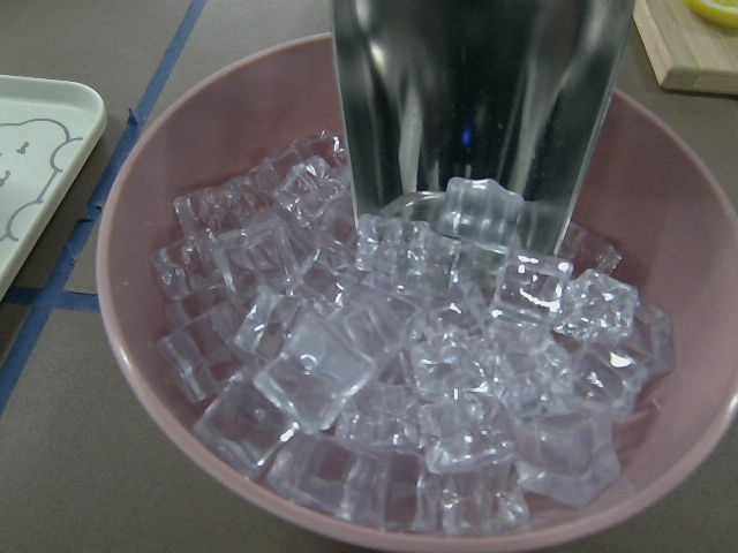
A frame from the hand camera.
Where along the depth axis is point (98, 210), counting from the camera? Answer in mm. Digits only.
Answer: 290
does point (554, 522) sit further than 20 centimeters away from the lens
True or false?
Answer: false
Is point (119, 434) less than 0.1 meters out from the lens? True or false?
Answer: false
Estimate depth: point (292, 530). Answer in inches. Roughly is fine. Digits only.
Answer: 8
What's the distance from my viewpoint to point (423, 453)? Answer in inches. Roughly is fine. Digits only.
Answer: 7
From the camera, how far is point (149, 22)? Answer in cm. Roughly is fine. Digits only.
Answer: 39
